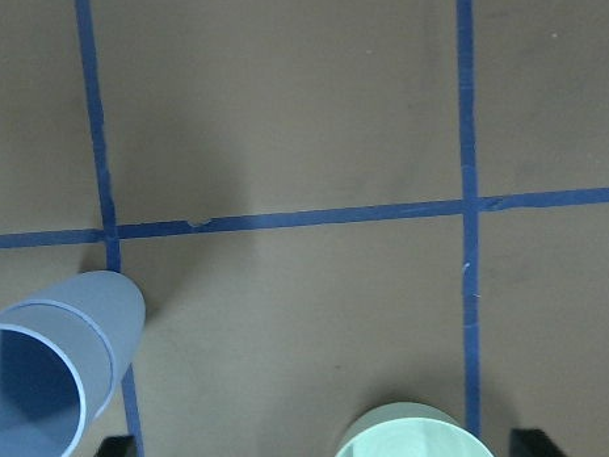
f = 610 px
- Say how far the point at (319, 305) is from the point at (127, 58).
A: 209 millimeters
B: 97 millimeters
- A: 209 millimeters
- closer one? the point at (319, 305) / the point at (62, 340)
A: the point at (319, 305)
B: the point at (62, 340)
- B: the point at (62, 340)
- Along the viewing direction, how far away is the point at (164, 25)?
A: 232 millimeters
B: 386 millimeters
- B: 386 millimeters
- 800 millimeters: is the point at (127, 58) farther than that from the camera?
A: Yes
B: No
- B: No
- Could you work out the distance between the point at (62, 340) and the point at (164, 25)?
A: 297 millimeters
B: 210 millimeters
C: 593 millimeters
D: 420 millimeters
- B: 210 millimeters
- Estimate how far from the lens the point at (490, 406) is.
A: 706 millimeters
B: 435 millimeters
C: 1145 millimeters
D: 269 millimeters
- B: 435 millimeters
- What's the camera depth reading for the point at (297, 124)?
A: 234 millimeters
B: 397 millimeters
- B: 397 millimeters
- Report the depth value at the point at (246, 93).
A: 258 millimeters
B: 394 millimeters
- B: 394 millimeters
